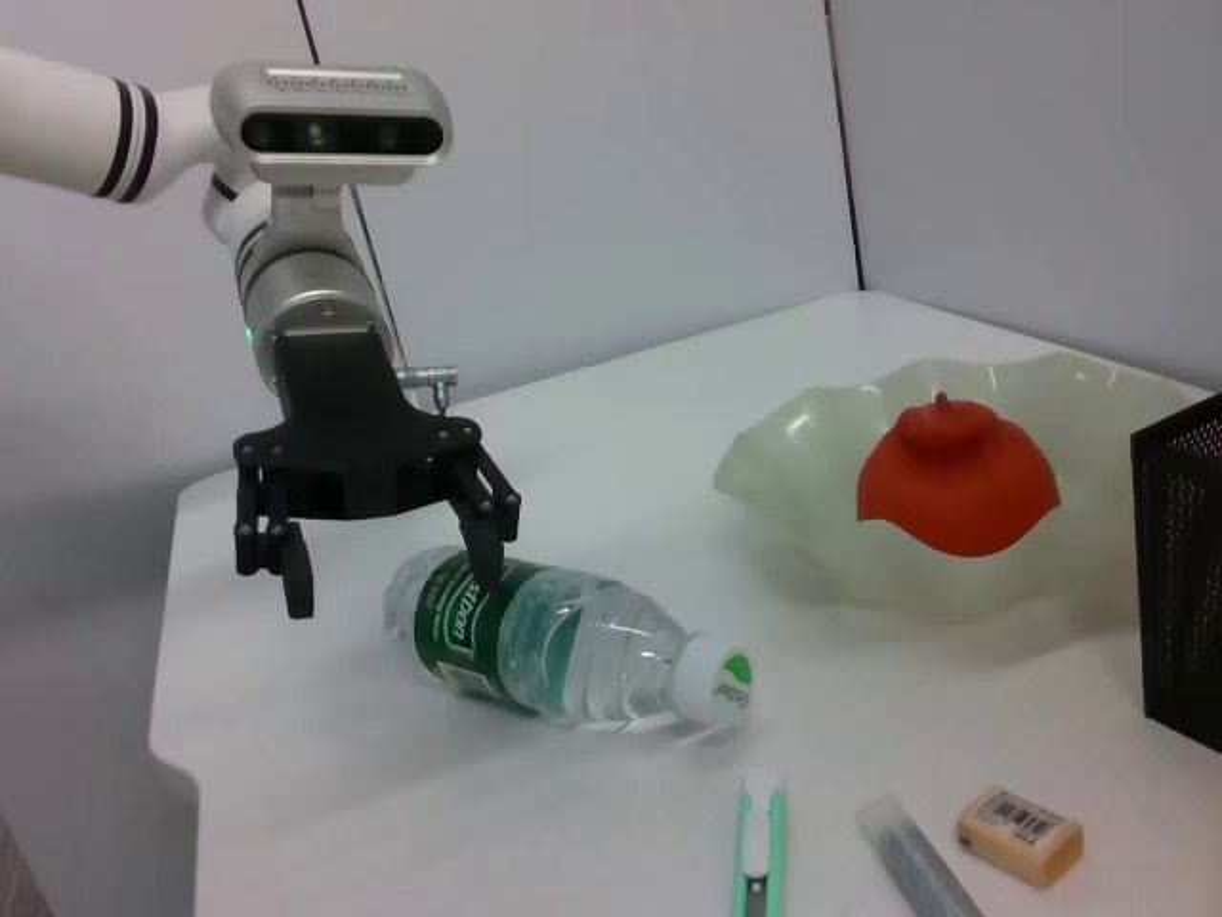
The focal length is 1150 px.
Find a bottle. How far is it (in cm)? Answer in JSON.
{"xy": [556, 650], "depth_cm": 46.1}
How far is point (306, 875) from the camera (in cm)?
42.6
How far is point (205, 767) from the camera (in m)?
0.511
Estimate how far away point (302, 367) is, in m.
0.430
